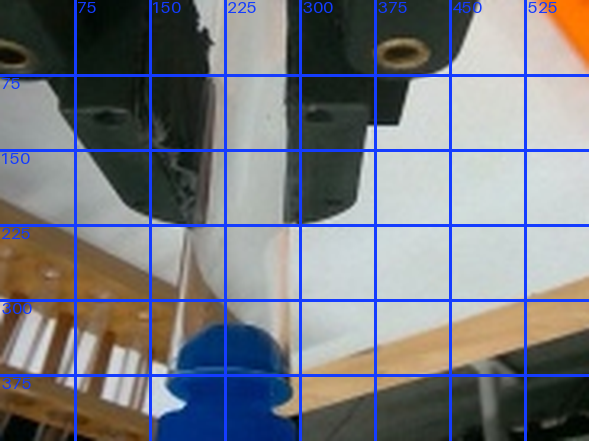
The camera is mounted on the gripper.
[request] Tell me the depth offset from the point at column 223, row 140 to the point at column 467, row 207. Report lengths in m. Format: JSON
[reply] {"estimate_m": 0.254}
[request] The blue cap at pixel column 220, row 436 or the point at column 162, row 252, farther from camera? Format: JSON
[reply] {"estimate": "point at column 162, row 252"}
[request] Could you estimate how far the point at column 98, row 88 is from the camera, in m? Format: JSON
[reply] {"estimate_m": 0.073}
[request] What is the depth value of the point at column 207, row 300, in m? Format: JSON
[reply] {"estimate_m": 0.069}
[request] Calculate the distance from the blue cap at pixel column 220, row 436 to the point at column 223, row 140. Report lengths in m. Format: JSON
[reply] {"estimate_m": 0.034}
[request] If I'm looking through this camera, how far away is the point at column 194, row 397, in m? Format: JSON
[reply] {"estimate_m": 0.065}
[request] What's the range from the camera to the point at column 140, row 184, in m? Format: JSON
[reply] {"estimate_m": 0.084}
